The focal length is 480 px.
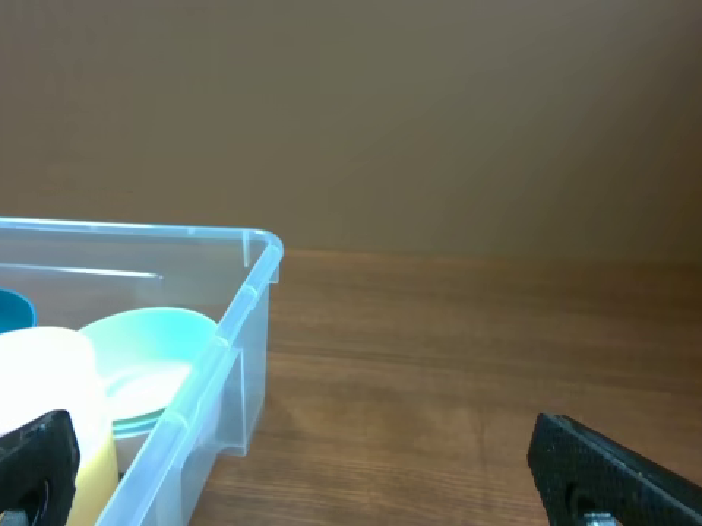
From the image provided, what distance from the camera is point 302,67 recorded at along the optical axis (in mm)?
537

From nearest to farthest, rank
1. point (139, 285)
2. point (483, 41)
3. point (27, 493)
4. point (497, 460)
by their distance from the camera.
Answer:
point (27, 493), point (497, 460), point (139, 285), point (483, 41)

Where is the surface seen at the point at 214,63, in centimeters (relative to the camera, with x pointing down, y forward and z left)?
(-23.2, 53.7, 15.9)

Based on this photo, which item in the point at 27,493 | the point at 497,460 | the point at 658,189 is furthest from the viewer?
the point at 658,189

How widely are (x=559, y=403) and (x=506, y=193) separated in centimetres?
28.9

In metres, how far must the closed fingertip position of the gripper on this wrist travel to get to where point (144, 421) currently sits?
0.215

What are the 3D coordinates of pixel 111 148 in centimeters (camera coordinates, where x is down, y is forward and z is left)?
(-14.9, 58.9, 30.9)

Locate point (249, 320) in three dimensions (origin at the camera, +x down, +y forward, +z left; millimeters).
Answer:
(31, 254, 55)

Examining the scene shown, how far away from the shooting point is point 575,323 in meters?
0.494

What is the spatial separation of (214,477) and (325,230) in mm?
374

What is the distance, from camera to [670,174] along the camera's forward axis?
57.9 cm

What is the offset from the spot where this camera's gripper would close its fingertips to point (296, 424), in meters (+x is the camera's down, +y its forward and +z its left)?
(0.087, 0.259, 0.034)

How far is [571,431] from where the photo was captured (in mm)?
86

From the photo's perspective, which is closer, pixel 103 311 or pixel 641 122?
pixel 103 311

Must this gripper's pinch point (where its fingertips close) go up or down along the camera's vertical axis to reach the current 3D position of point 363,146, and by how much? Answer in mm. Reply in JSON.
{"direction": "up", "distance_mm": 175}

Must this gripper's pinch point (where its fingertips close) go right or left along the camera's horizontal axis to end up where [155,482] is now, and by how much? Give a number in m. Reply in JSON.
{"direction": "left", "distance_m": 0.060}

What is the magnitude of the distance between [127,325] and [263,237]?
0.132m

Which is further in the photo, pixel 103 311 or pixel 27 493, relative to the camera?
pixel 103 311

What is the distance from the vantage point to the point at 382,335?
1.524 feet

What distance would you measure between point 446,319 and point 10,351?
0.381m

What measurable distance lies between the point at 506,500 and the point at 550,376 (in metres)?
0.143

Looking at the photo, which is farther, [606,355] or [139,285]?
[606,355]

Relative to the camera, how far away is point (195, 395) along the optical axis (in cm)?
19.0

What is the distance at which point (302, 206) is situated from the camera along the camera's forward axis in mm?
614

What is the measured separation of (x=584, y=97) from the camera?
54.3cm

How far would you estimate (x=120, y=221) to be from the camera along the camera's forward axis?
0.636 m

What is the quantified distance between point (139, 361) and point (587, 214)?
1.754 ft
